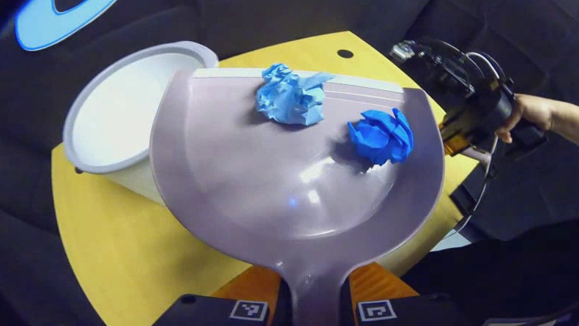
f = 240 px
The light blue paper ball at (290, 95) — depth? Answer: Maybe 16.1 centimeters.
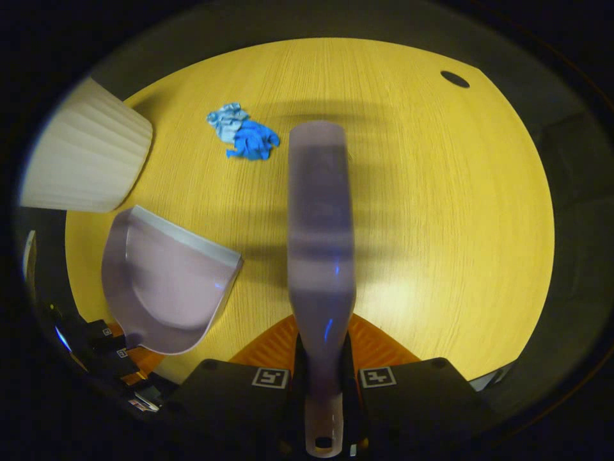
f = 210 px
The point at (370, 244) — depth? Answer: Maybe 16.3 centimeters.
